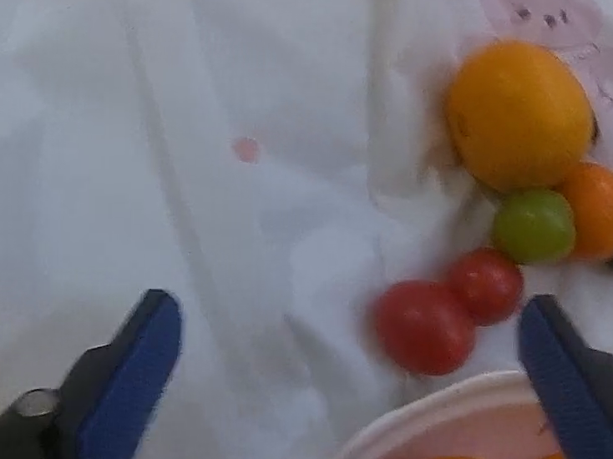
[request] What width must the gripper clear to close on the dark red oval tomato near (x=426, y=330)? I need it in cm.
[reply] I'd estimate 3 cm.
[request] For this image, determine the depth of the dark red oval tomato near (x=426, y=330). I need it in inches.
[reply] 6 in from the camera.
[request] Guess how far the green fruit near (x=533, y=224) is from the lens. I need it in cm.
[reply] 18 cm or so.
